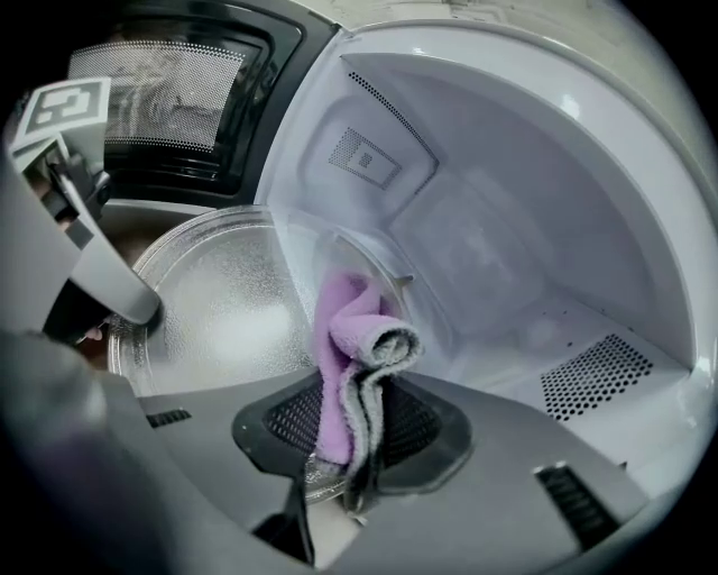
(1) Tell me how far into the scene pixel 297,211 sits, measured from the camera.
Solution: 8.3 inches
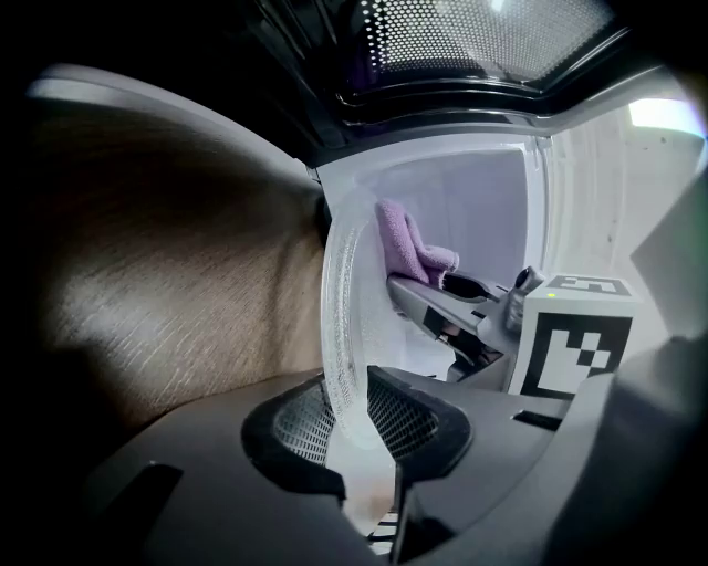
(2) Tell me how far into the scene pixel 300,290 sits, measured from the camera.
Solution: 4.9 inches
